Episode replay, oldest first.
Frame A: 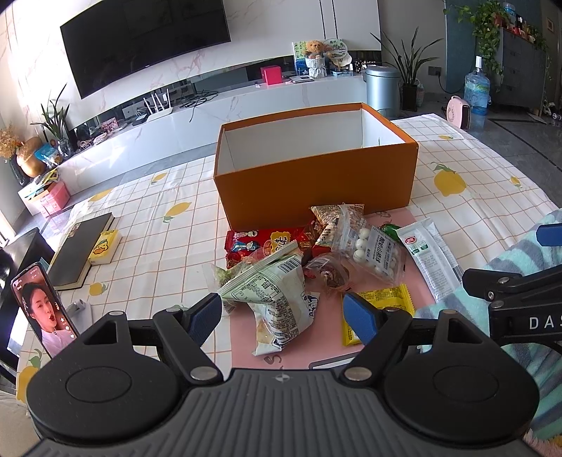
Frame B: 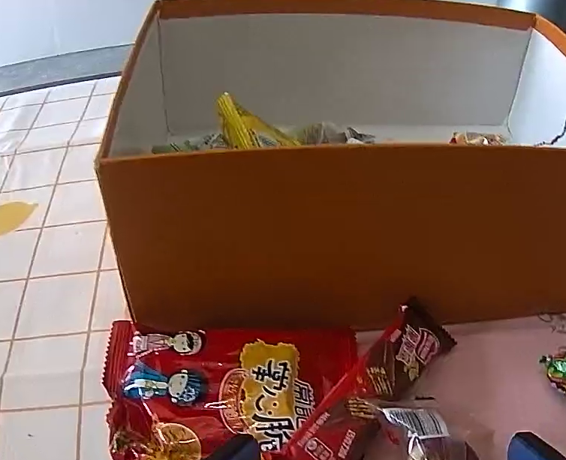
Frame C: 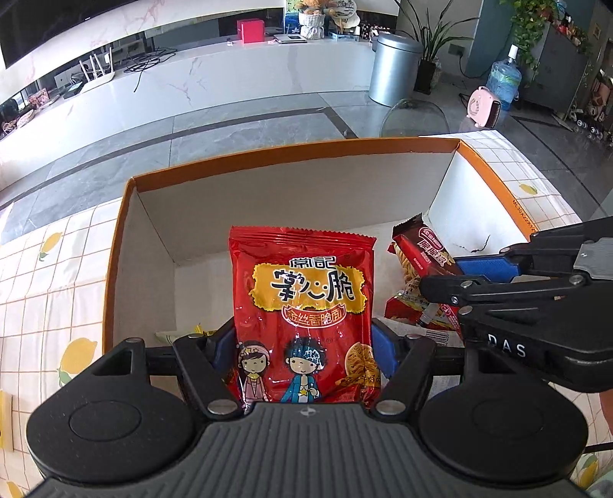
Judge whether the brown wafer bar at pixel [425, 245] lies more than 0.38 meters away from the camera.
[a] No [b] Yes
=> [a] No
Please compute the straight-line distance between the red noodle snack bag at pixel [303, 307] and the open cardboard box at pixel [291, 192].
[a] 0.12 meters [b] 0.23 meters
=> [a] 0.12 meters
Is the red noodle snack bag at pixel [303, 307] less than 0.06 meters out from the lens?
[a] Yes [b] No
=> [b] No
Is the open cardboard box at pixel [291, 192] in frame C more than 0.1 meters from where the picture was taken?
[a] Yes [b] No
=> [a] Yes
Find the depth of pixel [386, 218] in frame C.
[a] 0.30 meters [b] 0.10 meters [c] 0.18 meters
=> [a] 0.30 meters
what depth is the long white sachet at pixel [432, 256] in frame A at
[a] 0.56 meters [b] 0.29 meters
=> [b] 0.29 meters
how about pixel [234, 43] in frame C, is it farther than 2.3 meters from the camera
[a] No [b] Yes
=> [a] No
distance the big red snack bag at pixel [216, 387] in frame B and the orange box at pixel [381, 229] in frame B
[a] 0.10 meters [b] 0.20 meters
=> [a] 0.10 meters
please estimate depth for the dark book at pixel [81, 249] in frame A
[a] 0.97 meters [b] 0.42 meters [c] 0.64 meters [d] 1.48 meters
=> [b] 0.42 meters
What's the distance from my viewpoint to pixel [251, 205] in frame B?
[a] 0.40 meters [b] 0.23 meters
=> [b] 0.23 meters
